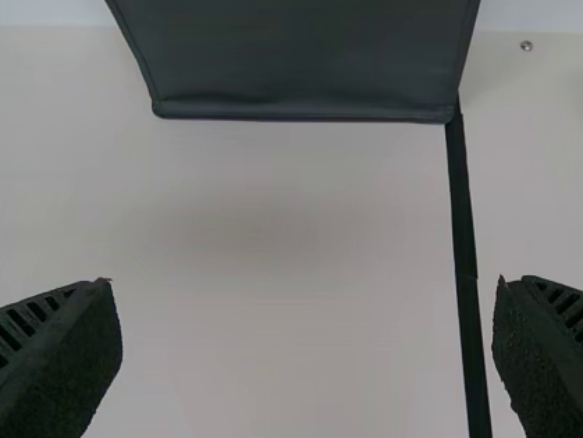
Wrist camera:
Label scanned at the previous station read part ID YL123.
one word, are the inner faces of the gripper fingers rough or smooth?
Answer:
Rough
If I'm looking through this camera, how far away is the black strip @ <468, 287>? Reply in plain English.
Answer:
0.448 metres.
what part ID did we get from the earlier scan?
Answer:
YL123
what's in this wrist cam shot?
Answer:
A pale surface with a dark panel-like object at the top, a long black strip on the right, and a dark gripper finger on each side.
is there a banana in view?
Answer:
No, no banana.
